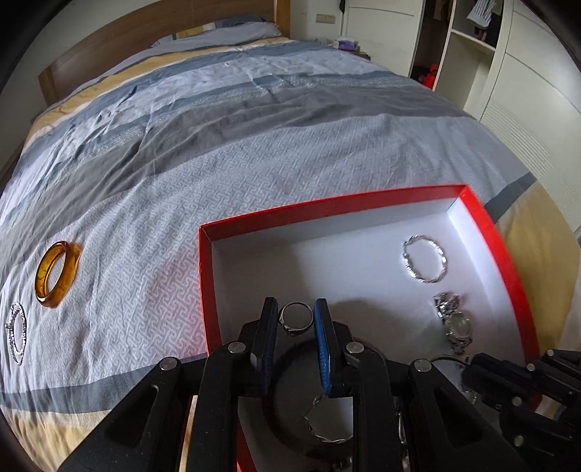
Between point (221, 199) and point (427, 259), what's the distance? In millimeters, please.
Best guess: 168 millimeters.
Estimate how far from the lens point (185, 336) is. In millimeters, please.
That's 118 millimeters.
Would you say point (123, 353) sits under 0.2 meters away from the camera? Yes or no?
Yes
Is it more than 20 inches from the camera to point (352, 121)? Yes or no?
No
